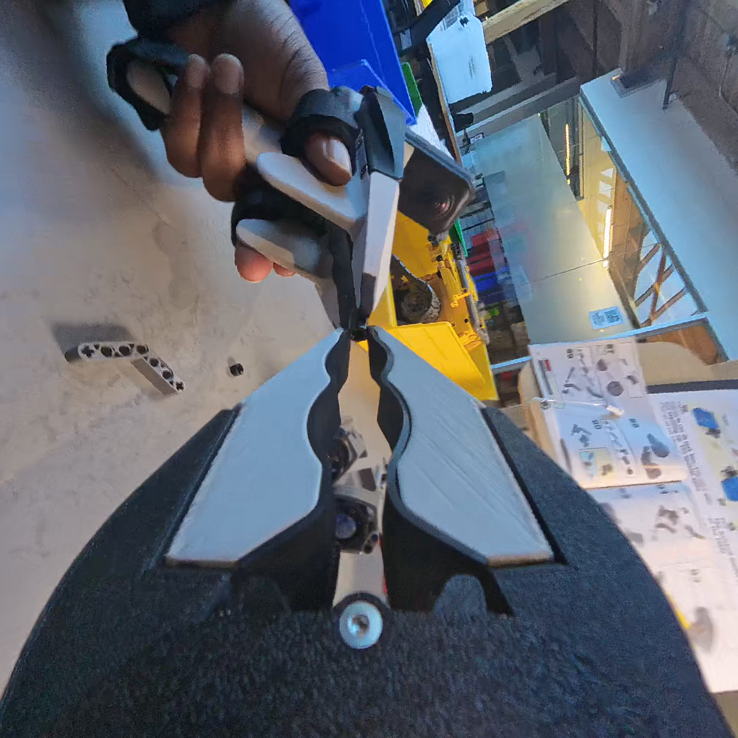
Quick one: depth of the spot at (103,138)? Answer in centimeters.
about 19.4 cm
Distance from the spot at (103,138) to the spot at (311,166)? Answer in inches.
about 4.5 in
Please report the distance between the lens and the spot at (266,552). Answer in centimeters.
about 6.4 cm
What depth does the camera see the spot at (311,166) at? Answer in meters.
about 0.169 m
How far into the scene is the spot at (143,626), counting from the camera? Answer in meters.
about 0.054 m
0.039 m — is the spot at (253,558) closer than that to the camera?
no
